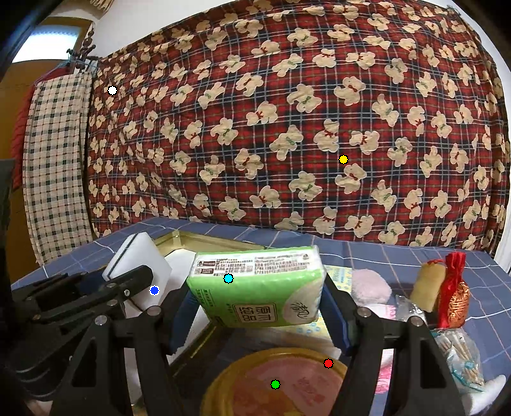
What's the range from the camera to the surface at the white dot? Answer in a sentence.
From the viewpoint of this photo, the surface at the white dot is 52.2 centimeters away.
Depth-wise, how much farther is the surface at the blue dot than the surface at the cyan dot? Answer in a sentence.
Relative to the surface at the cyan dot, the surface at the blue dot is further back by 6.6 centimeters.
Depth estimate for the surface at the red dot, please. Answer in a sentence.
Relative to the camera, the surface at the red dot sits at a depth of 10.8 centimeters.
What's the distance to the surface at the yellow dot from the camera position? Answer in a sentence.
Measured from the camera, the surface at the yellow dot is 39.6 centimeters away.
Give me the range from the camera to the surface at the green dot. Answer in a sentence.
The distance between the camera and the surface at the green dot comes out to 9.5 centimeters.
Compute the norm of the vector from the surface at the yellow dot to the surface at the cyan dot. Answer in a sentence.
The actual distance between the surface at the yellow dot and the surface at the cyan dot is close to 40.4 centimeters.
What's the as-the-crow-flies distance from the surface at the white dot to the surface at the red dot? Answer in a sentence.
The direct distance between the surface at the white dot and the surface at the red dot works out to 102.4 centimeters.
